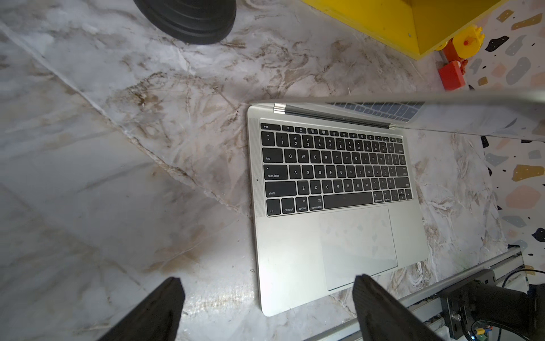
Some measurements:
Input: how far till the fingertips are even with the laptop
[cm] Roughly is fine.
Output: 14 cm
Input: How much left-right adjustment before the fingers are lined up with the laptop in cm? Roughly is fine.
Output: 9 cm to the right
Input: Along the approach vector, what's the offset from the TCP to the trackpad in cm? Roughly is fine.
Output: 12 cm
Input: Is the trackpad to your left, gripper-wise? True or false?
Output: false
